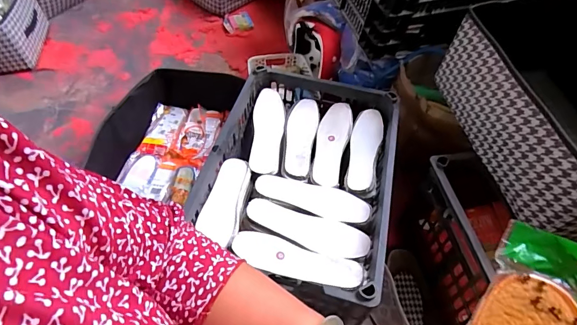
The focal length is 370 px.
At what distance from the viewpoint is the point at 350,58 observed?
1033mm

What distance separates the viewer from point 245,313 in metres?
0.28

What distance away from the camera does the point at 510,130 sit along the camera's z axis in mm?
634

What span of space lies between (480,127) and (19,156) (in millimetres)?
724

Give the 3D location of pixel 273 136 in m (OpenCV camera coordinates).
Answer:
(-0.038, -0.067, 0.934)

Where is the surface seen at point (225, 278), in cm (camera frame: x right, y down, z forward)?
(-5.2, 9.5, 30.4)

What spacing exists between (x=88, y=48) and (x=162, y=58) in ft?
0.97

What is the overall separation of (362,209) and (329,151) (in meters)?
0.17

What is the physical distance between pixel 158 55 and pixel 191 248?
1.21 m

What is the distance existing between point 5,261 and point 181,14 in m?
1.61

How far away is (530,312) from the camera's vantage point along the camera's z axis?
24.8 centimetres

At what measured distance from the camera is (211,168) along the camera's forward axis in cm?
71.6

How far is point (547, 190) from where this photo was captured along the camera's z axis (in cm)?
58.7

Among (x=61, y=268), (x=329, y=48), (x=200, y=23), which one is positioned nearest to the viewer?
(x=61, y=268)

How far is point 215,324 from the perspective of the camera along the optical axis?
0.29 metres

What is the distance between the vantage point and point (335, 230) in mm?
685

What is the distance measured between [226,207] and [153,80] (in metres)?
0.47

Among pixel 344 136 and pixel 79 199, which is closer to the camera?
pixel 79 199

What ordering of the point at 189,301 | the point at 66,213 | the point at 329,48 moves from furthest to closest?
the point at 329,48 → the point at 189,301 → the point at 66,213

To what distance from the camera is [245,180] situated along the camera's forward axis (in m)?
0.74

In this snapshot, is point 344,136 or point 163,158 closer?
point 344,136

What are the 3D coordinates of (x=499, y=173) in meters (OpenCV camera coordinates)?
(0.377, 0.019, 0.677)

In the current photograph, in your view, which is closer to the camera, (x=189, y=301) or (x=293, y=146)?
(x=189, y=301)
